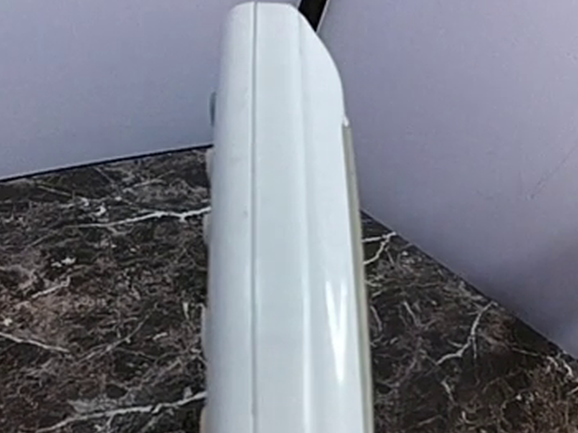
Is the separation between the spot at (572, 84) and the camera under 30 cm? No
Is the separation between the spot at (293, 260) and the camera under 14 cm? Yes
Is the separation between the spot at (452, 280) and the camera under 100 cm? Yes
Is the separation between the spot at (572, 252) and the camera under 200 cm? Yes
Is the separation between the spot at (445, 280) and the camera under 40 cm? No
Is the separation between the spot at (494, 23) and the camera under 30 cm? No
